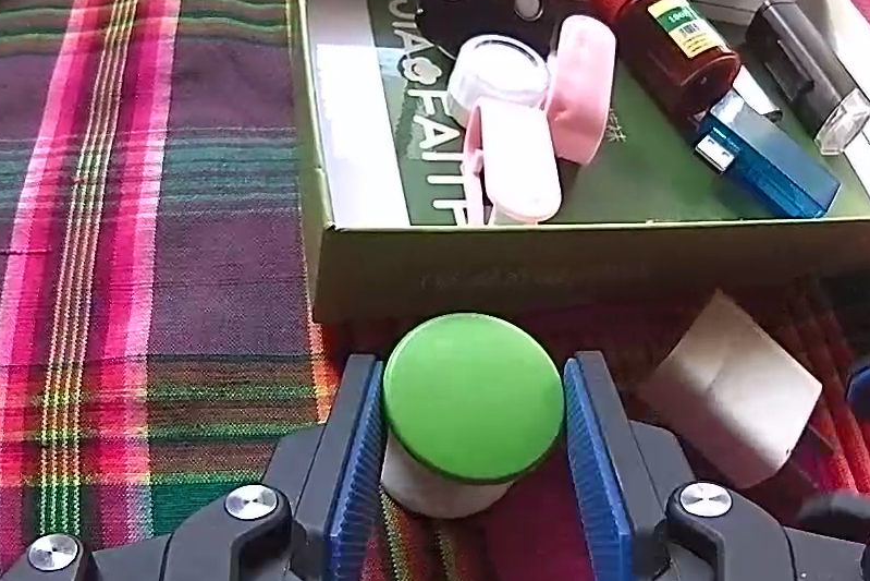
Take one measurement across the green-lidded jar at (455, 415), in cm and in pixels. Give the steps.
Real size ≈ 2.9 cm
Edge pixels: (383, 415), (564, 417)
Apparent size = √((564 − 383)² + (417 − 415)²) = 181 px
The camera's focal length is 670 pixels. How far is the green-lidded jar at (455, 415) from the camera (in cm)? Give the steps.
Depth = focal length × real size / apparent size = 670 × 2.9 / 181 = 10.7 cm
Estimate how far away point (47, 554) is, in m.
0.062
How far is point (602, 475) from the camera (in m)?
0.084
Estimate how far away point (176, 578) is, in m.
0.062
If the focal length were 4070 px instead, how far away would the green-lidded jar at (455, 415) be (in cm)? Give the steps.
Depth = focal length × real size / apparent size = 4070 × 2.9 / 181 = 65.2 cm
